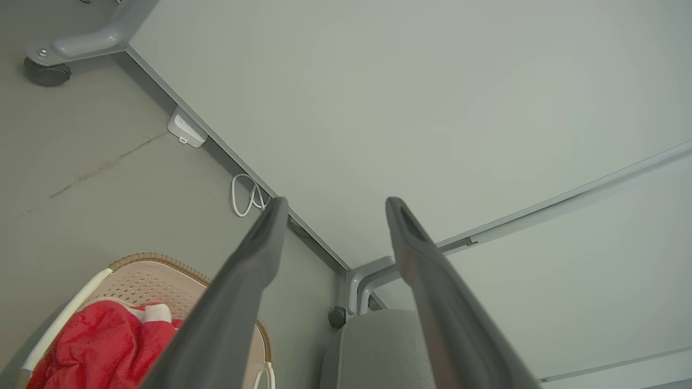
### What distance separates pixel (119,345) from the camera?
That's 32.6 centimeters.

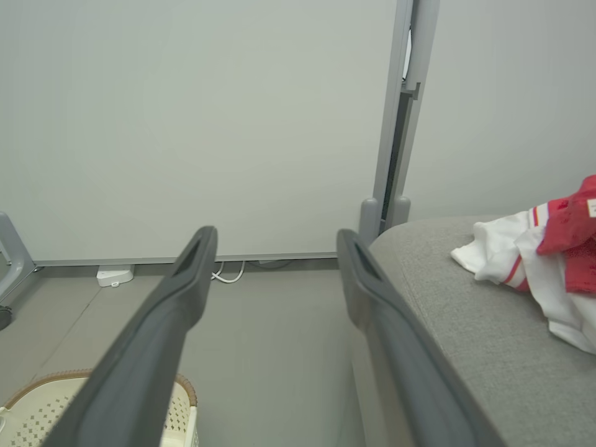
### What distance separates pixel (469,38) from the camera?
That's 57.3 centimeters.

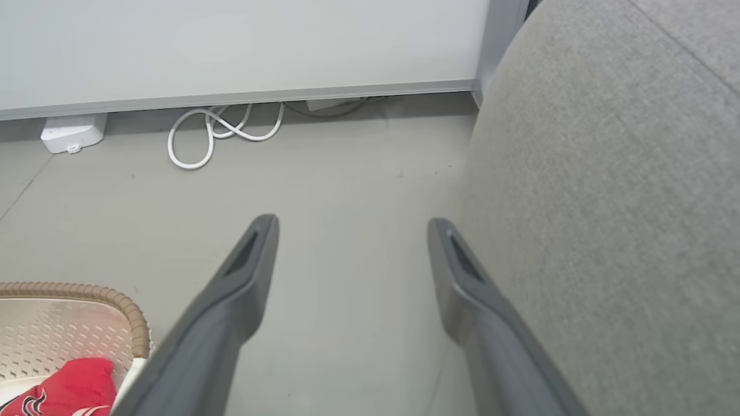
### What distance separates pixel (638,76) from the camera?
That's 14.9 centimeters.

